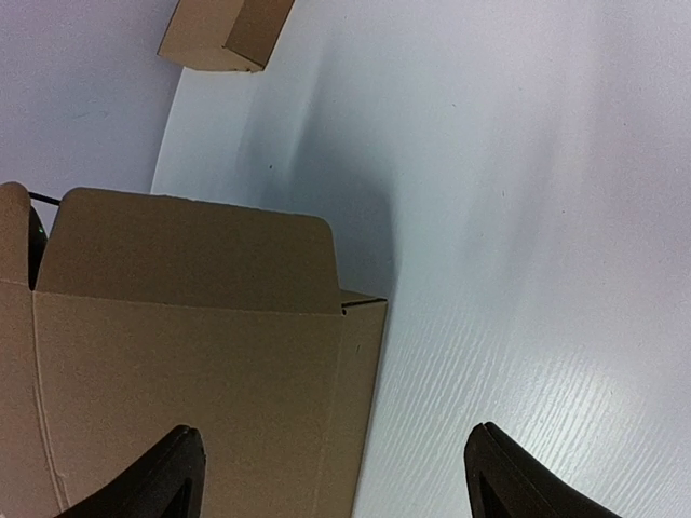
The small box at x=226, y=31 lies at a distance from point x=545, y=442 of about 480 mm.
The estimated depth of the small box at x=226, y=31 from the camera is 350 mm.
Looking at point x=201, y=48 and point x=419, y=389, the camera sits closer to point x=419, y=389.
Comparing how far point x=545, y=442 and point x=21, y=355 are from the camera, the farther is point x=545, y=442.
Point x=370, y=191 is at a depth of 290 mm.
